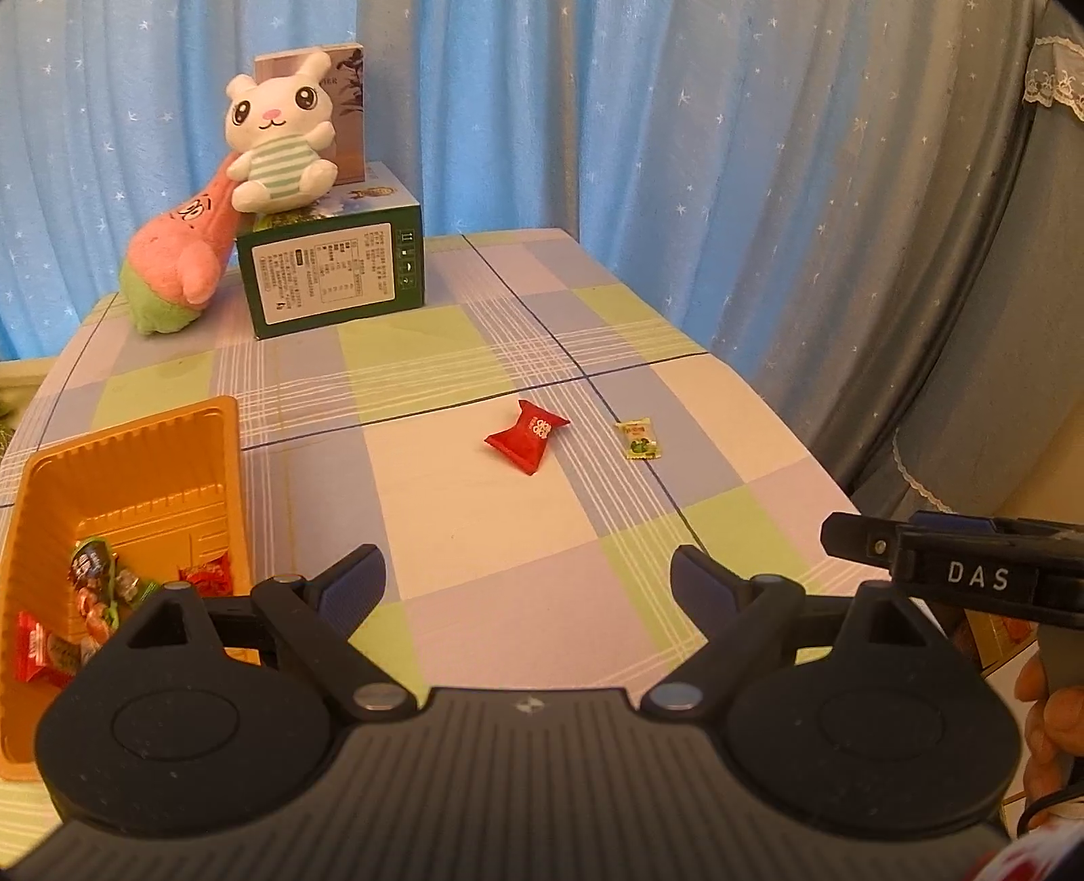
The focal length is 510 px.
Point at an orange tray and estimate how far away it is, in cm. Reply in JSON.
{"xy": [127, 467], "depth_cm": 31.1}
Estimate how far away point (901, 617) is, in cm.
6.9
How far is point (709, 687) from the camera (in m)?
0.061
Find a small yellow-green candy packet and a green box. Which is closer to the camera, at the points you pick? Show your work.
Small yellow-green candy packet: at (635, 438), depth ~ 42.8 cm
Green box: at (331, 270), depth ~ 49.8 cm
Depths: 42.8 < 49.8
Closer: small yellow-green candy packet
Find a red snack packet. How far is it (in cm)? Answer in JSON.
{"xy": [526, 435], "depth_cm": 40.8}
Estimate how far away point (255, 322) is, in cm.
49.4
